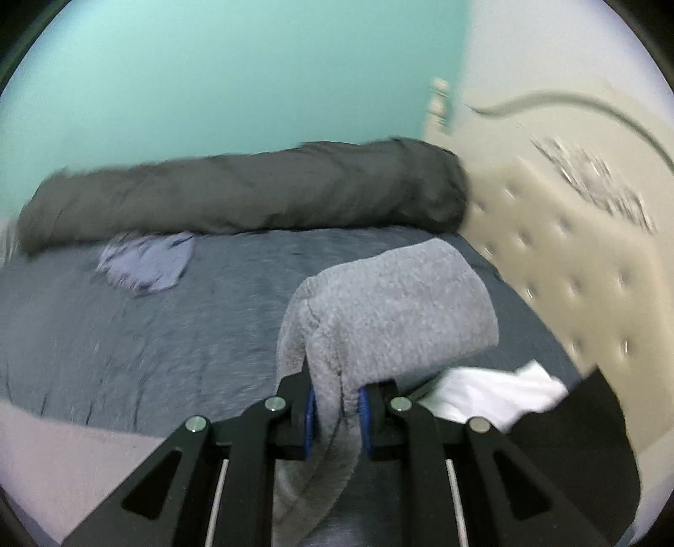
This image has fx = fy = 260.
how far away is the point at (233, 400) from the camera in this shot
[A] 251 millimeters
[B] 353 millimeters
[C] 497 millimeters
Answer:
B
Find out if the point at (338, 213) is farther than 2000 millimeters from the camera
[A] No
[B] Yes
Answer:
A
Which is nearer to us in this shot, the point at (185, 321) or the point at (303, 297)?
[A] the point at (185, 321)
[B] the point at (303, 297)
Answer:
B
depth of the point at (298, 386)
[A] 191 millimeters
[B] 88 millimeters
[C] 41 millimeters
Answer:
B
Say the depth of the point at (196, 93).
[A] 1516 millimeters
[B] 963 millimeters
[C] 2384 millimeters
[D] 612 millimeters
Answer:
D
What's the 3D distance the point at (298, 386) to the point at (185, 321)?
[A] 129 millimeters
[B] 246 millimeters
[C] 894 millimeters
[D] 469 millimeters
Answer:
D
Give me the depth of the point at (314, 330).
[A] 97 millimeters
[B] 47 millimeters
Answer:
A
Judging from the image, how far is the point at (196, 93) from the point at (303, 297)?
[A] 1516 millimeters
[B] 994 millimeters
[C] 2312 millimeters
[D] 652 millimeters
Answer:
B
